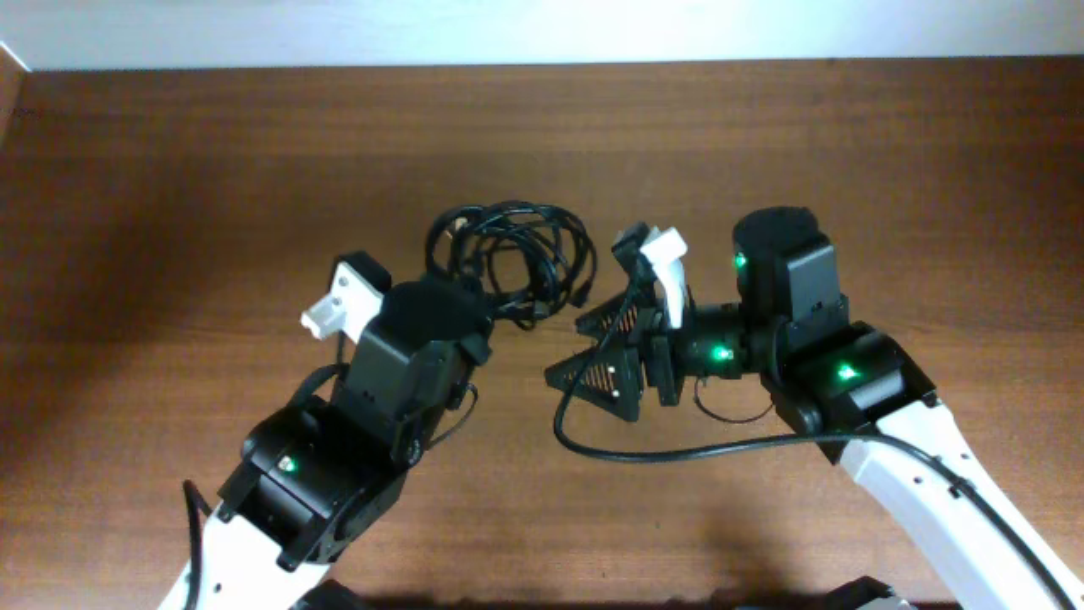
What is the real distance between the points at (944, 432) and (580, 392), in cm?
25.1
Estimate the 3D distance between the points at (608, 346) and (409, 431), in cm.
16.2
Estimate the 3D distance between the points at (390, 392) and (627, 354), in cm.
18.4
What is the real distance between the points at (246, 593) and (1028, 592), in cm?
42.7
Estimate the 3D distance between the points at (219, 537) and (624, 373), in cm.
29.2
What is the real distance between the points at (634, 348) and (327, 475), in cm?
23.0
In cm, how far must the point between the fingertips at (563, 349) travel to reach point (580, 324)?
4.8
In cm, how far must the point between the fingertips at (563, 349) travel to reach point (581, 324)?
4.8
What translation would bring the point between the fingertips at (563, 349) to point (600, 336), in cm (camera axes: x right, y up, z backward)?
3.4, 1.0, -3.9
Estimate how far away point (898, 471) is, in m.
0.47
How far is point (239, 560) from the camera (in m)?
0.42
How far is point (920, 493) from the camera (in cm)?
46.2
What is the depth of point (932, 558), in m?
0.47
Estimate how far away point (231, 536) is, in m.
0.43
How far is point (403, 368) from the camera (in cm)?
43.8
